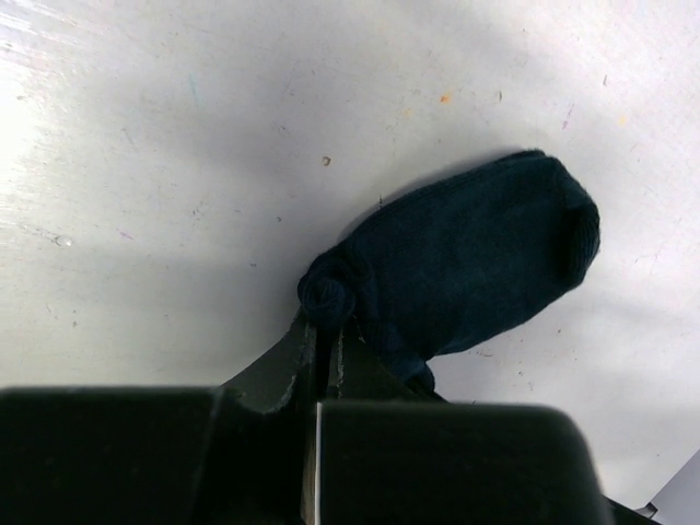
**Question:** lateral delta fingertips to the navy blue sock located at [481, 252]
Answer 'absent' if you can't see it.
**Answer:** About 5.8 cm right, I think.

